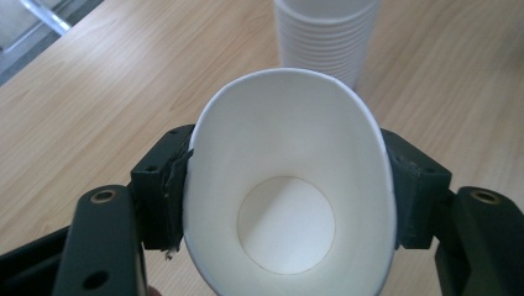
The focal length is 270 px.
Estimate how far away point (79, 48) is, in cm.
33.0
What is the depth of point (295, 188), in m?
0.143
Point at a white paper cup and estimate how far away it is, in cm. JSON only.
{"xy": [289, 204], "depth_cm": 14.0}
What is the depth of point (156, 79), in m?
0.293
